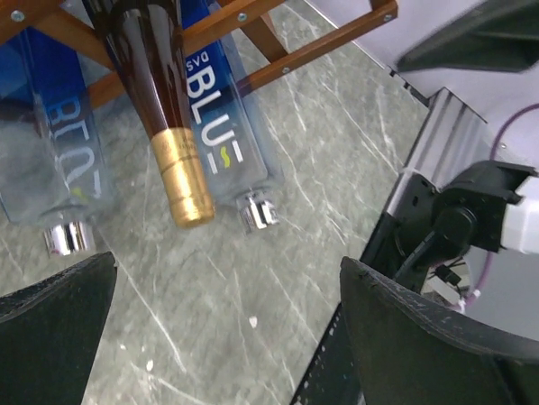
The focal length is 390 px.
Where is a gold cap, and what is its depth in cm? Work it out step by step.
Pixel: (191, 203)
Opposite edges: (168, 129), (197, 224)
Apparent size = √((197 − 168)² + (224 − 129)²) = 99 px
True size ≈ 6.4 cm
Distance = focal length × true size ÷ apparent size = 390 × 6.4 ÷ 99 = 25.2 cm
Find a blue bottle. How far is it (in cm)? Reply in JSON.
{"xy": [42, 140], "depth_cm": 30.0}
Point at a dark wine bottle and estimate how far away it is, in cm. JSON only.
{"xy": [138, 29], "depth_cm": 25.8}
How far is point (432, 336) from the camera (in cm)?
7.8
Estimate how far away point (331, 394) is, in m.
0.392
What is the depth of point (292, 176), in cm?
45.9
